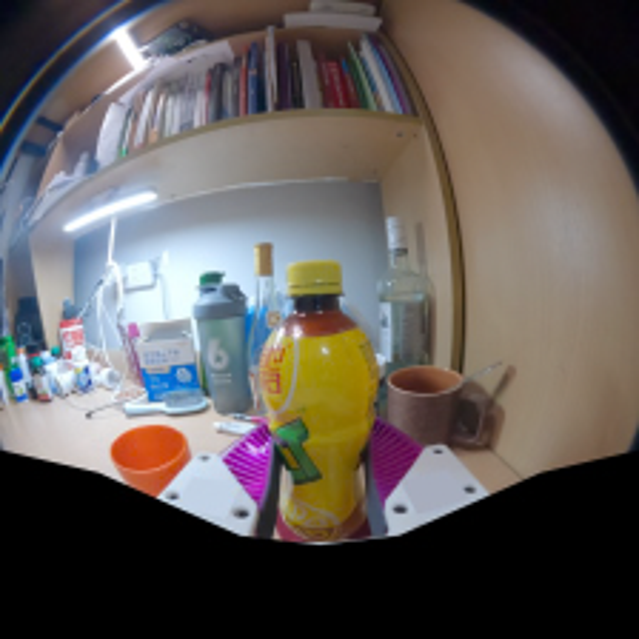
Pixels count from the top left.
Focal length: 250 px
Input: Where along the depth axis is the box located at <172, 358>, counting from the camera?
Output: 41.9 centimeters
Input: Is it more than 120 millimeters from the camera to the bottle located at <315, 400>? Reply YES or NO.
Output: NO
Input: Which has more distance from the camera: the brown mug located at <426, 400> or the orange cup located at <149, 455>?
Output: The brown mug
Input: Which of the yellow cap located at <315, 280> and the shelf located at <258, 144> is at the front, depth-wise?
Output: The yellow cap
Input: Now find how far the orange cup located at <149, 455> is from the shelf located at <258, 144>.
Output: 45.4 centimeters
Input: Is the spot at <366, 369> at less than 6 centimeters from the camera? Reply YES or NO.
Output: NO
